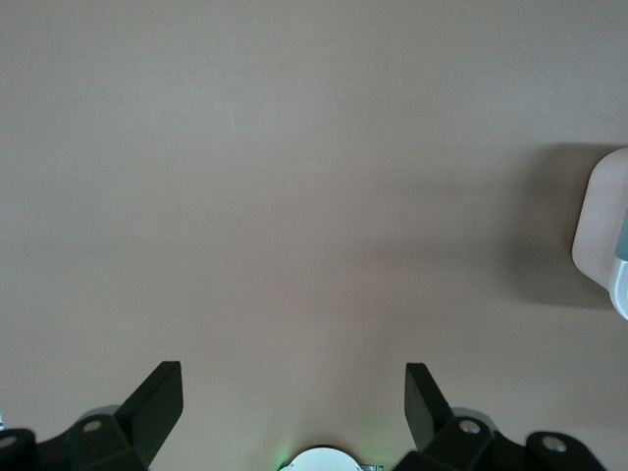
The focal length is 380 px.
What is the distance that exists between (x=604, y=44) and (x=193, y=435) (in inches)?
36.71

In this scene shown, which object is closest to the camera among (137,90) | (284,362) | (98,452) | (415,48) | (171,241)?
(98,452)

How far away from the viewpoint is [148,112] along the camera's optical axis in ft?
1.912

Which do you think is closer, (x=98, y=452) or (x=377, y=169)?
(x=98, y=452)

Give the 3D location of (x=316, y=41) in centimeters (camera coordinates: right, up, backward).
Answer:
(-0.1, 28.5, -54.5)

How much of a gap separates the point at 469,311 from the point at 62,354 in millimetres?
738

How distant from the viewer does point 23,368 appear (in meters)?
0.714

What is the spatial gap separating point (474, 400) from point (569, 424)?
17.7cm

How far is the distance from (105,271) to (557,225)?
74.9cm

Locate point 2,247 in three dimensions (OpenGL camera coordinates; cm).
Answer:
(-54.5, -1.4, -65.4)

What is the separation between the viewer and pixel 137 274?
65.2 cm

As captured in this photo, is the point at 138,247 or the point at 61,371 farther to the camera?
the point at 61,371

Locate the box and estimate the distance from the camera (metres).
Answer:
(601, 236), 0.509 metres

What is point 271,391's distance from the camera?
27.36 inches

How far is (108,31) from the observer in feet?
1.829

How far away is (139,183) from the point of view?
61.2 cm

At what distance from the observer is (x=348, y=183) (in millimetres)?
593

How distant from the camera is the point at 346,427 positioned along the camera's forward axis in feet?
2.314
